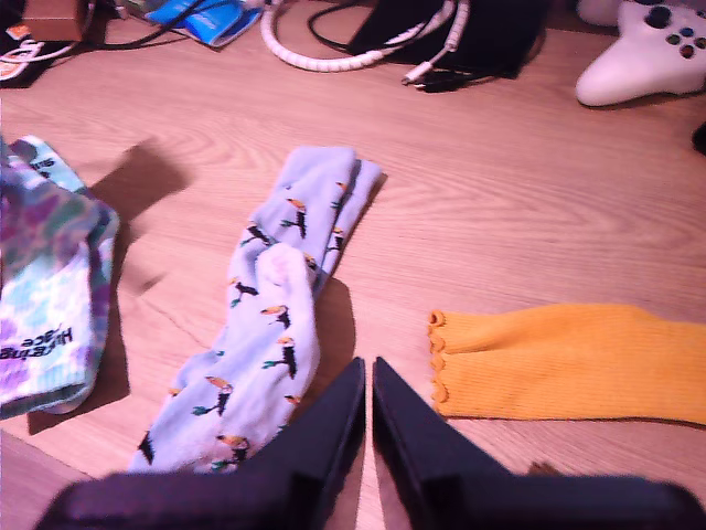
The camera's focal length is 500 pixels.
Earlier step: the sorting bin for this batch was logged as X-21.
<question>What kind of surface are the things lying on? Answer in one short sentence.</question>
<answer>They are lying on a surface with a light wood-grain look.</answer>
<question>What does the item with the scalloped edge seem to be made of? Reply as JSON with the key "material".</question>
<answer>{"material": "ribbed knit fabric"}</answer>
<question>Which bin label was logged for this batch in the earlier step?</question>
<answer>X-21</answer>
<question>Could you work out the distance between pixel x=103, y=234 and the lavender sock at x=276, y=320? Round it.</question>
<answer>19 cm</answer>
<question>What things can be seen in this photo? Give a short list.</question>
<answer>socks, cables, a game controller, gripper jaws</answer>
